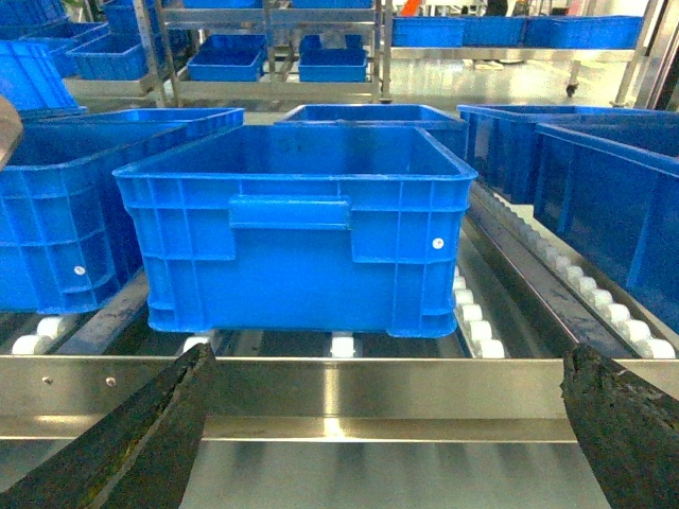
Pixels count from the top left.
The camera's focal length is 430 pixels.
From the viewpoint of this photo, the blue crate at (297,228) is thirty-six centimetres away.
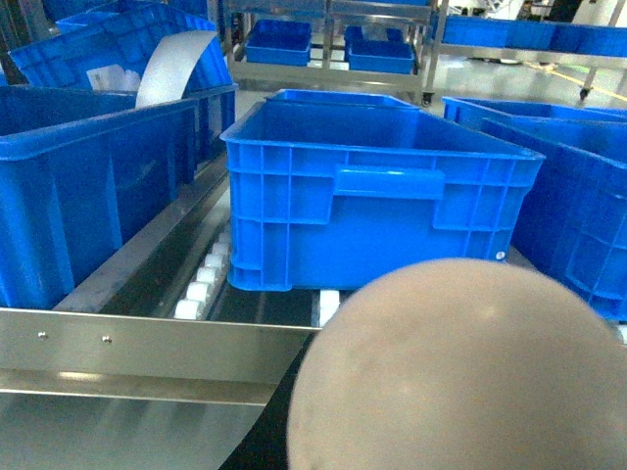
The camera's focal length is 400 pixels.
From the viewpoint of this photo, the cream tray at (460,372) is seven centimetres away.
